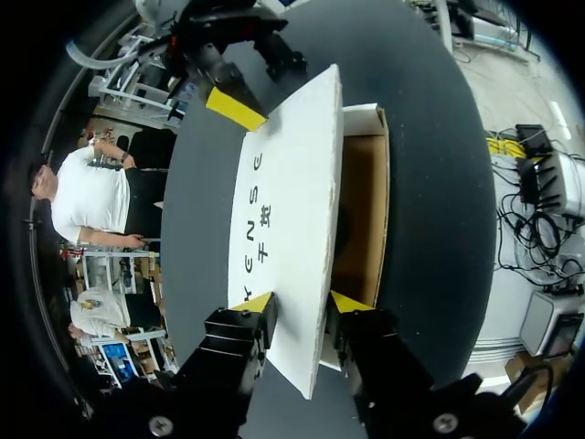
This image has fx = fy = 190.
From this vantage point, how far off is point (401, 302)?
Point (401, 302) sits about 13.4 centimeters away.

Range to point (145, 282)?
Approximately 206.8 centimeters.

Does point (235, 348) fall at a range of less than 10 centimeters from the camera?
yes

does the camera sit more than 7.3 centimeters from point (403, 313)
yes

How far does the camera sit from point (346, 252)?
Maybe 16.1 centimeters.

